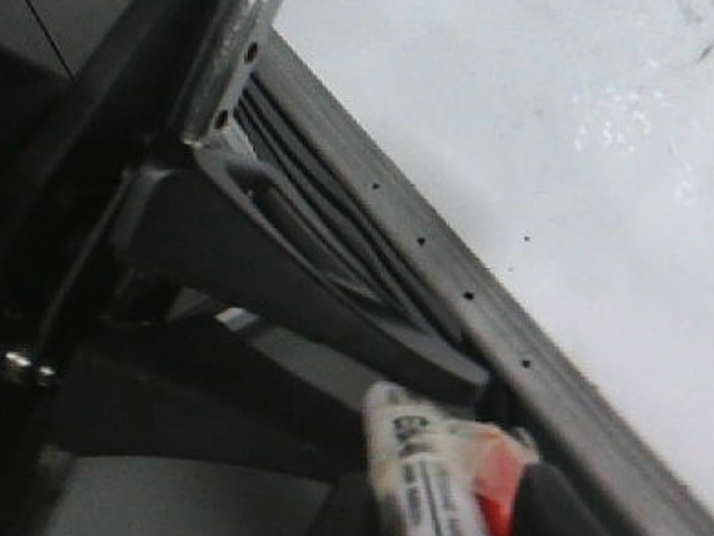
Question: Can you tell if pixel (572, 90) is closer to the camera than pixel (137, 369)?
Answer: No

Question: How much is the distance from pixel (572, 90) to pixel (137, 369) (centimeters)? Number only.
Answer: 16.2

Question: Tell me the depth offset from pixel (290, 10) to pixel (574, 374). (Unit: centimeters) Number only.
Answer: -13.1

